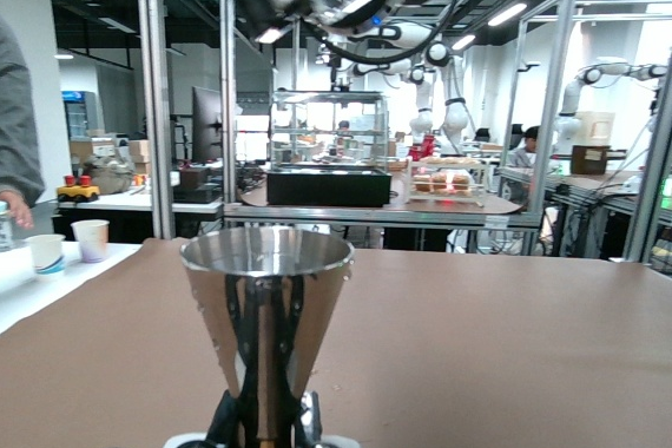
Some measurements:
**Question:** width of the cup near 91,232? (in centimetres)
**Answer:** 6.5 centimeters

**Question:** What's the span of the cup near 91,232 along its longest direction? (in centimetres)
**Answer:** 9.7 centimeters

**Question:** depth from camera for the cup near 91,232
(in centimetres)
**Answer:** 103.0 centimeters

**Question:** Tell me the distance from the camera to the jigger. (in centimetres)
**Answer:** 10.0 centimeters

